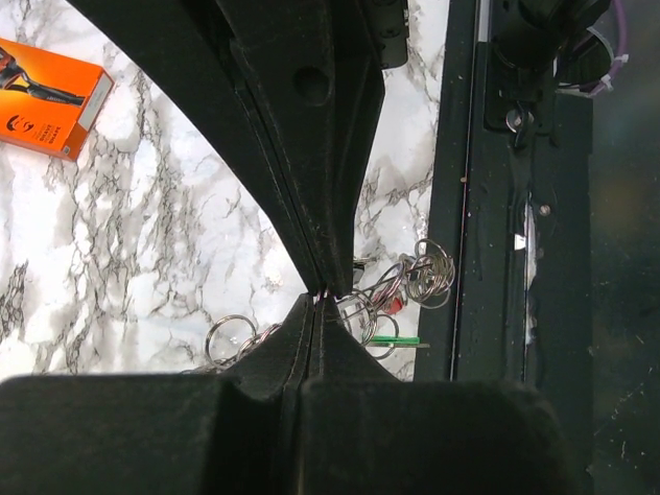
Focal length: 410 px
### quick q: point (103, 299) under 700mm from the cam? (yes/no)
Yes

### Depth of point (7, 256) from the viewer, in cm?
It's roughly 39.0cm from the lens.

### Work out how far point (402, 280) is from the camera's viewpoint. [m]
The camera is 0.380m from point (402, 280).

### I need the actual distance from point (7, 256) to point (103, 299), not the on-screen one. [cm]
approx 10.5cm

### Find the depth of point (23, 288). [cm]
Roughly 38.3cm from the viewpoint.

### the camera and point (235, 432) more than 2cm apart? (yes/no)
Yes

